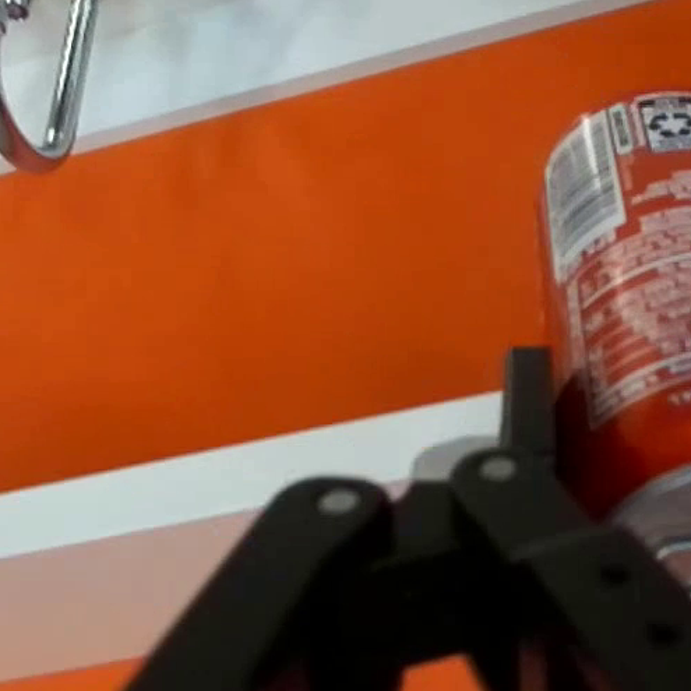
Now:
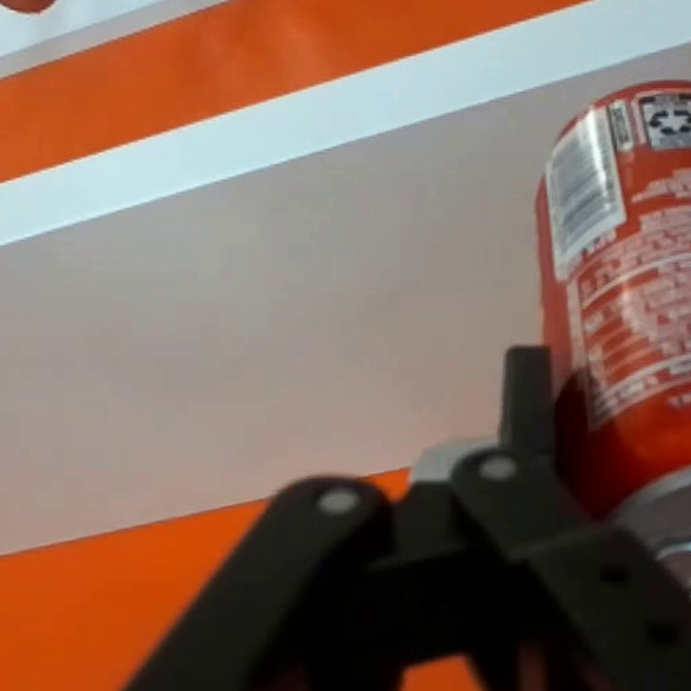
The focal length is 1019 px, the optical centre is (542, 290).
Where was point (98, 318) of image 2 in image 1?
[186, 563]
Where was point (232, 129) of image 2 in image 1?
[311, 449]
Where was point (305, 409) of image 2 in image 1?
hidden
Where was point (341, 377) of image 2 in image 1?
hidden
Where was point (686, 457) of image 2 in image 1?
moved
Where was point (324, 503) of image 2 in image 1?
on the gripper
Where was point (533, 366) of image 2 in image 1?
on the gripper
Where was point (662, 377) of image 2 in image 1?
moved
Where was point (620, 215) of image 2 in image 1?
moved
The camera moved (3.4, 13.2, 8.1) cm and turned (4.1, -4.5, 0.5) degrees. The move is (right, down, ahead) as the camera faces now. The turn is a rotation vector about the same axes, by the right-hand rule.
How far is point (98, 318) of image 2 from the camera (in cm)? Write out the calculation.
Same point in image 1: (186, 563)
Lens distortion: small
With the camera's turn undone = (186, 563) rotated by (-4.1, 4.5, -0.5) degrees = (270, 638)
Shift in y = 638 - 318 = 320 px
Pixels from centre = 638 - 290 = 348 px
Depth = (focal length * move down - pixels from centre * move ahead) / shift = (1019 * 13.2 - 348 * 8.1) / 320 = (13450.8 - 2818.8) / 320 = 10632 / 320 = 33.2 cm
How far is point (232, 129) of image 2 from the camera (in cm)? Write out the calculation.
Same point in image 1: (311, 449)
Lens distortion: small
With the camera's turn undone = (311, 449) rotated by (-4.1, 4.5, -0.5) degrees = (393, 523)
Shift in y = 523 - 129 = 394 px
Pixels from centre = 523 - 290 = 233 px
Depth = (focal length * move down - pixels from centre * move ahead) / shift = (1019 * 13.2 - 233 * 8.1) / 394 = (13450.8 - 1887.3) / 394 = 11563.5 / 394 = 29.3 cm
